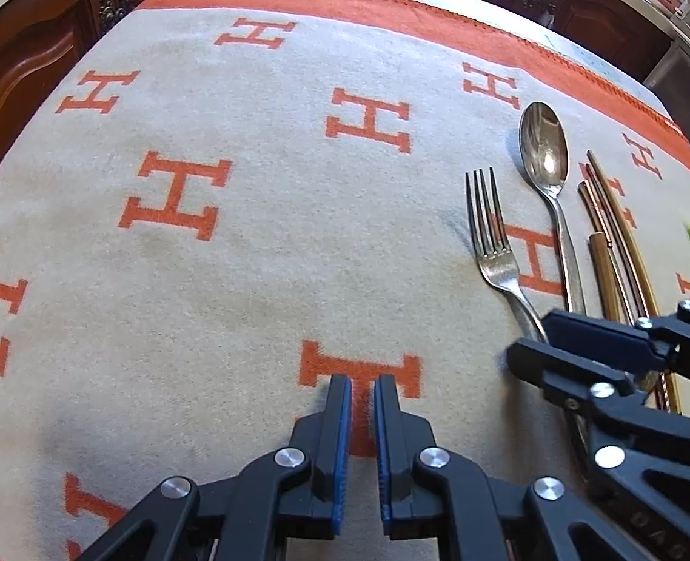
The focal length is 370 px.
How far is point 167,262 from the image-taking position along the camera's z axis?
14.0 cm

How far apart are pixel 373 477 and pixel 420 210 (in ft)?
0.39

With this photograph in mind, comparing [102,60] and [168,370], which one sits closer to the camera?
[168,370]

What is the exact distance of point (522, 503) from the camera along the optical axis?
6.2 cm

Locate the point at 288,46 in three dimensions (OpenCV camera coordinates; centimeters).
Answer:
(-4.0, -15.8, 21.5)

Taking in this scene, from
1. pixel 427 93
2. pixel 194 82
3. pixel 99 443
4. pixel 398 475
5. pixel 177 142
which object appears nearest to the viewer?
pixel 398 475

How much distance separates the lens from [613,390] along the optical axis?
9.7cm

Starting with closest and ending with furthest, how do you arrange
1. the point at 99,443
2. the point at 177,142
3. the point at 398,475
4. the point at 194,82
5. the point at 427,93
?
the point at 398,475
the point at 99,443
the point at 177,142
the point at 194,82
the point at 427,93

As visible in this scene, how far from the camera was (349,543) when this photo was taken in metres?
0.11

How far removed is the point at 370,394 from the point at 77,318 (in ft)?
0.40

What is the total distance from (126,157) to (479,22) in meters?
0.34

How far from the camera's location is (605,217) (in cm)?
19.9

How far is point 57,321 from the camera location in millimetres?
120

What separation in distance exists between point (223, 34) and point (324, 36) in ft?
0.24

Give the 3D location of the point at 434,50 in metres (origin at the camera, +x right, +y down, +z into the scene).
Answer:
(0.067, -0.179, 0.244)

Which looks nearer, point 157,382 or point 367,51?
point 157,382

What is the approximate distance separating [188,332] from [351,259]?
72mm

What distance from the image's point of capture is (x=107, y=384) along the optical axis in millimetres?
116

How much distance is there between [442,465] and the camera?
7.3cm

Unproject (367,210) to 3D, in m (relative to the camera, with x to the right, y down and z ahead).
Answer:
(0.010, -0.032, 0.166)

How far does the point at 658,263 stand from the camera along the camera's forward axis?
0.640ft

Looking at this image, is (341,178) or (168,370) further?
(341,178)

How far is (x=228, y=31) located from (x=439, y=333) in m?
0.25
